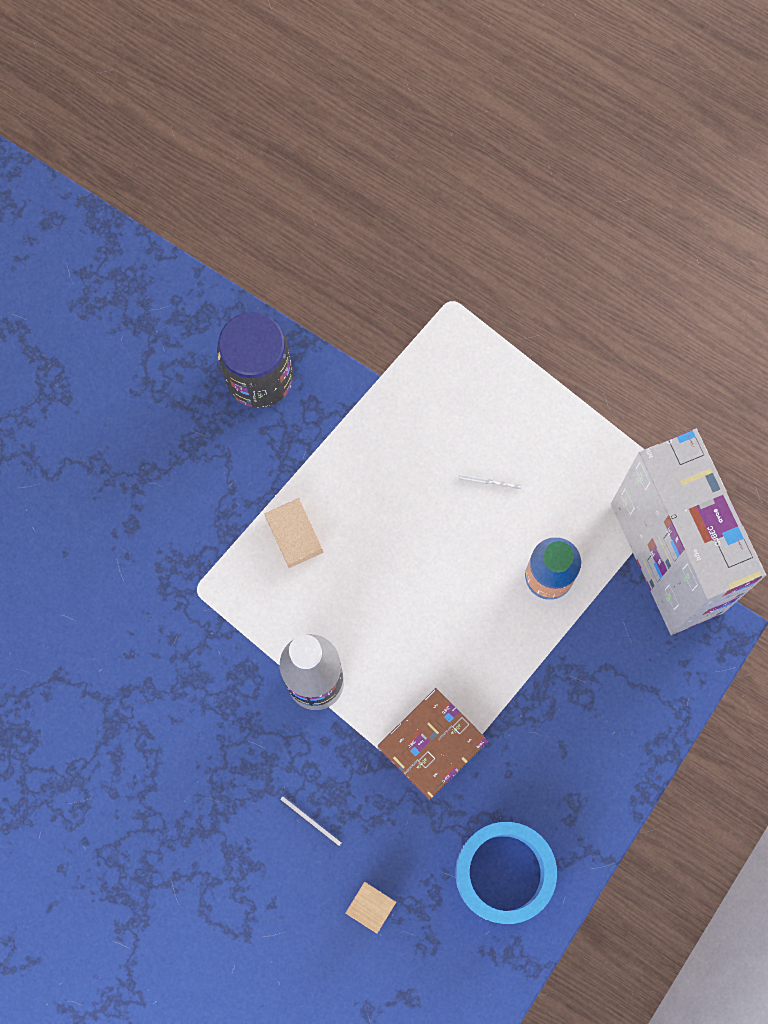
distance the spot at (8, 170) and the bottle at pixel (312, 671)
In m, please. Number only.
0.73
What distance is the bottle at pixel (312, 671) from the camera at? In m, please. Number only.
1.62
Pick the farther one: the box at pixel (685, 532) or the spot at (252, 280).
spot at (252, 280)
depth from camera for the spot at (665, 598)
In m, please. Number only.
1.77
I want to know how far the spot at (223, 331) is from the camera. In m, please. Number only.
1.78
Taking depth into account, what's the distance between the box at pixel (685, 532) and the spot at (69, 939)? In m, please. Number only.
0.75
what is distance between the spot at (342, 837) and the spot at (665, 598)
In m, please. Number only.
0.42
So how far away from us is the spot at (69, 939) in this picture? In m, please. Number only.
1.75
